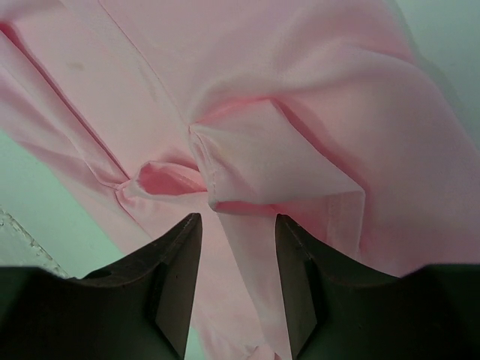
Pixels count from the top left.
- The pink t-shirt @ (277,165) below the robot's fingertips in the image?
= no
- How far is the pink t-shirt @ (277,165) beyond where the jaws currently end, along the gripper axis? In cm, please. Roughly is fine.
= 2
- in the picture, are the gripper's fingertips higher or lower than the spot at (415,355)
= higher
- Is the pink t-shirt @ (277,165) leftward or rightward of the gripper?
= right
